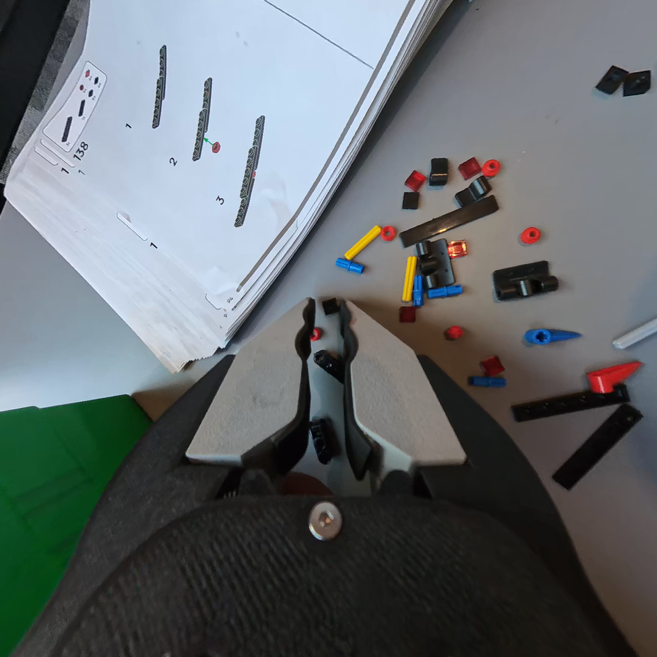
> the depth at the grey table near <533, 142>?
135 mm
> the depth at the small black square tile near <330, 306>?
154 mm
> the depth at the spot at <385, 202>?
149 mm
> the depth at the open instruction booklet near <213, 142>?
155 mm
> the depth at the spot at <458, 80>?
141 mm
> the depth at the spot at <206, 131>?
155 mm
